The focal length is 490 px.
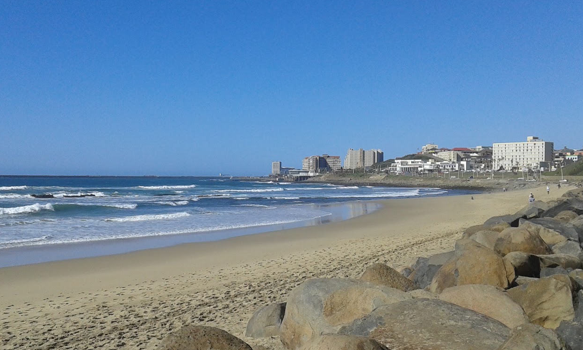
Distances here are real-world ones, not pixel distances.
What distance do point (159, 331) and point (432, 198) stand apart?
4148 cm

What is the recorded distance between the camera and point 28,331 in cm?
686

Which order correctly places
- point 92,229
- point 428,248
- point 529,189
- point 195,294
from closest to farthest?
point 195,294 → point 428,248 → point 92,229 → point 529,189

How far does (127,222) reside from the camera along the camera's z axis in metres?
23.0

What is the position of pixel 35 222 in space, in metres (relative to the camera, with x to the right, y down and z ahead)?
(-11.98, 2.25, 22.17)

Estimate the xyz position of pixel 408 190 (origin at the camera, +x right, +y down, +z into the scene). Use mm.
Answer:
(18088, 2485, 75695)

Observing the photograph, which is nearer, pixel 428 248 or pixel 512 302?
pixel 512 302

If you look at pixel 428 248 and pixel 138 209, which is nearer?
pixel 428 248

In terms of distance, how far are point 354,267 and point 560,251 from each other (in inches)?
194

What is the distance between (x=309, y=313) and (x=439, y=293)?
1.75 m

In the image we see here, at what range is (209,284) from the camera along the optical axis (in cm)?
990

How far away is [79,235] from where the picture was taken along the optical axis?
18.4 m

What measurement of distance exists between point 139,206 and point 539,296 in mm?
33075

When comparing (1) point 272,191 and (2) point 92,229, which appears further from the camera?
(1) point 272,191

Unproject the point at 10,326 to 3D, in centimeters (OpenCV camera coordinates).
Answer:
(-428, 231, 716)

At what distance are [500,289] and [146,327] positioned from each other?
4826mm

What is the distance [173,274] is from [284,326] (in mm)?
7183

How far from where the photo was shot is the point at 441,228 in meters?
20.4

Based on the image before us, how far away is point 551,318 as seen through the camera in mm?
4177

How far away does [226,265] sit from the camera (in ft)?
40.9

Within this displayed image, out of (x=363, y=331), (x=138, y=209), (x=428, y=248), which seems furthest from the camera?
(x=138, y=209)

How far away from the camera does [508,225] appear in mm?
10152

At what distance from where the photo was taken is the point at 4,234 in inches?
720
